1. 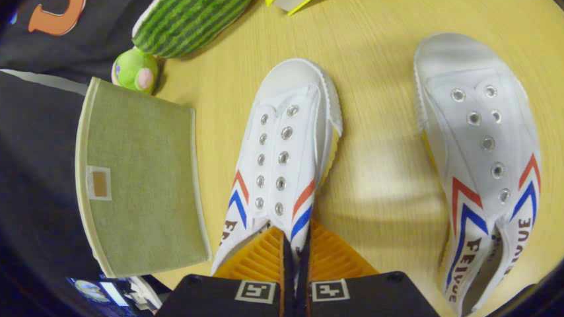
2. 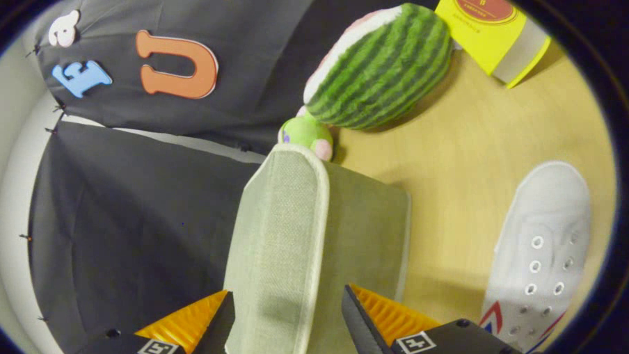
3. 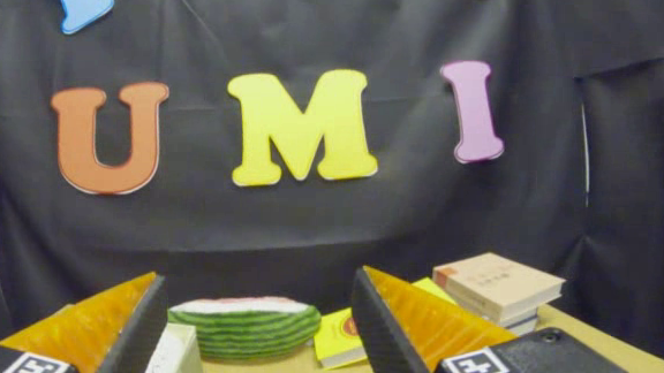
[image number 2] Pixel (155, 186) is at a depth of 32.7 inches.
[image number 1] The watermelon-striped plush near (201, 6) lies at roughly 8.0 inches from the camera.
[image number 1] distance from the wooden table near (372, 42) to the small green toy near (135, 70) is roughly 18.1 inches
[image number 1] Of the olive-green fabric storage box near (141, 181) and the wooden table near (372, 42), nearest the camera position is the wooden table.
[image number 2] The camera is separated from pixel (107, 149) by 29.3 inches.
